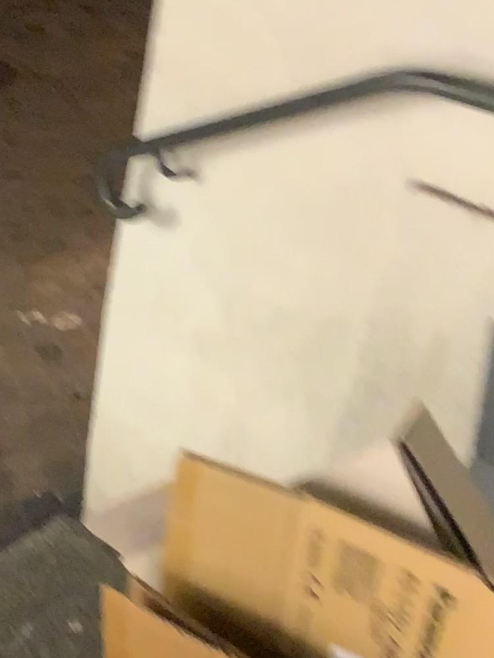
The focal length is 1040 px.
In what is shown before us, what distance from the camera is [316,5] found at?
5.25 ft

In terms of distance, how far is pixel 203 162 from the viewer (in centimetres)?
180

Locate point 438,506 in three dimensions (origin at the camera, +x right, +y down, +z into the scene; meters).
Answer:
(0.18, 0.17, 1.01)

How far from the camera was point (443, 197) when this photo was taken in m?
1.53

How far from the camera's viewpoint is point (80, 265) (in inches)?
142

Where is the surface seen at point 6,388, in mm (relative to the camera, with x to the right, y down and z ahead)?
(-693, 172, 2973)

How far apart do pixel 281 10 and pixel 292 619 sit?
40.2 inches

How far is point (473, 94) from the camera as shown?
1444mm

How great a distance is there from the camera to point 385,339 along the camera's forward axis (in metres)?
1.66

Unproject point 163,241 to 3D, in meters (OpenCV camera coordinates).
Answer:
(-0.16, -0.16, 1.94)

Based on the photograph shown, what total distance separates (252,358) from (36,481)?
990mm

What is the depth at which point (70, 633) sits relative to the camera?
197 cm

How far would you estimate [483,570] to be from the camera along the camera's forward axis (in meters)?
0.94

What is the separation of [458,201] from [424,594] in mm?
749

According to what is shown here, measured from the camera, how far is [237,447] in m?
1.95
